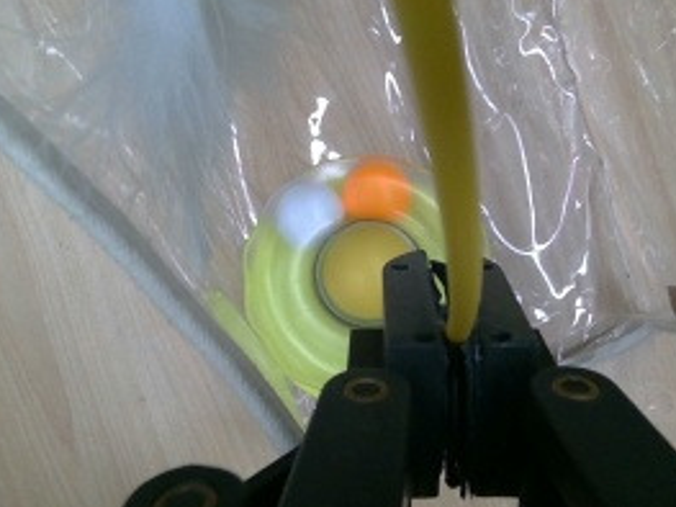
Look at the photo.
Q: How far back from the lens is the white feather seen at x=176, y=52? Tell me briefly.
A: Estimated at 27.8 cm.
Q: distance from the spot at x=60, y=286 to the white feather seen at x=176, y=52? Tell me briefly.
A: Roughly 12.4 cm.
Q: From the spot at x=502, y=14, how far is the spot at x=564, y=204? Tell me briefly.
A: My estimate is 10.5 cm.
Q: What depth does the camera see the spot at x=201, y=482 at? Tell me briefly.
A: Close to 6.0 cm.
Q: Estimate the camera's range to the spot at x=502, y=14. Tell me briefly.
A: The camera is 28.5 cm from the spot at x=502, y=14.
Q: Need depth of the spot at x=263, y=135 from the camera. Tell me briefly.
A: 28.1 cm or so.
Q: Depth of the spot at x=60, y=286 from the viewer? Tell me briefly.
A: That's 27.7 cm.
